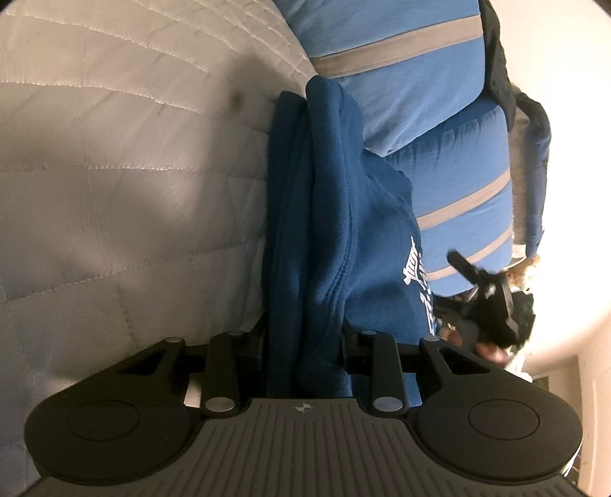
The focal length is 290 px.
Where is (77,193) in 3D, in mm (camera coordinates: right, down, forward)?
(-86, -22, 80)

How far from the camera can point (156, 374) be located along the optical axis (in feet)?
0.221

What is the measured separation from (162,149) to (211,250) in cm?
5.8

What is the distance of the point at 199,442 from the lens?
0.149 ft

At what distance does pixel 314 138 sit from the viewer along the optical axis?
0.162 metres

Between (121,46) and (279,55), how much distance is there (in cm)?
22.0

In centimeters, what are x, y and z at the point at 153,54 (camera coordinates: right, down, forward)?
(-8.8, -11.3, 11.9)

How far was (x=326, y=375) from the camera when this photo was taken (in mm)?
109

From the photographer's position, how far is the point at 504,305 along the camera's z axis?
0.278 meters

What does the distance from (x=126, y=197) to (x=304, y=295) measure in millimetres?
90

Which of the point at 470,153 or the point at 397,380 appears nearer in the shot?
the point at 397,380

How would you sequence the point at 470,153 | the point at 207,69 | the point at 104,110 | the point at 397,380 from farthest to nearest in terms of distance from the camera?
the point at 470,153 > the point at 207,69 > the point at 104,110 > the point at 397,380

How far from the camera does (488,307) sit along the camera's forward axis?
0.295 meters

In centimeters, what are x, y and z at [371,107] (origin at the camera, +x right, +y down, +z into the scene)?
(10.2, -22.1, 39.6)

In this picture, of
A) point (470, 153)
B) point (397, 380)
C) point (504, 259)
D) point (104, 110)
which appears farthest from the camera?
point (504, 259)

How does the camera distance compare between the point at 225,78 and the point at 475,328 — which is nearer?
the point at 225,78

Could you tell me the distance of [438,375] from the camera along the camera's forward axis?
0.069 metres

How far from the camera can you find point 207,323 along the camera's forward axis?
12.5cm

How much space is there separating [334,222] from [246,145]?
0.095 meters

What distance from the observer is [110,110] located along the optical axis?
0.095m

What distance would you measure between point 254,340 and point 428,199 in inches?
21.26

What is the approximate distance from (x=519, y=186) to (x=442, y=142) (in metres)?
0.415

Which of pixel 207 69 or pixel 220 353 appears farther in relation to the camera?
pixel 207 69
